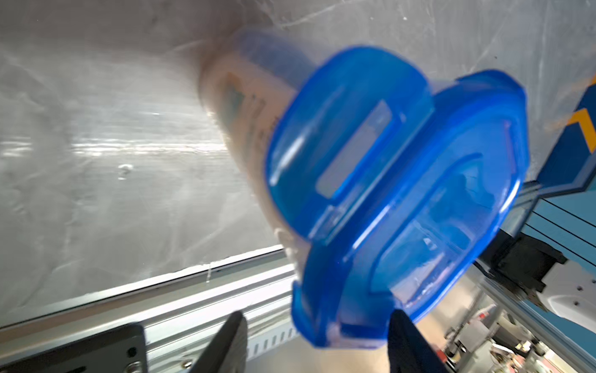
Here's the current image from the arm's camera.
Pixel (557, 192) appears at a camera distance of 62.3 cm.
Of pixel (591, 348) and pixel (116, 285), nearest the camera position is pixel (116, 285).
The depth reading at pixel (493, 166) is 8.2 cm.
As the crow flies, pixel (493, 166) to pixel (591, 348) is 83.9 cm.
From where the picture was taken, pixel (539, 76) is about 38.3 cm away.
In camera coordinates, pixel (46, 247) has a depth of 17.6 cm.
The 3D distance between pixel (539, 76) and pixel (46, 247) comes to 57.1 cm.
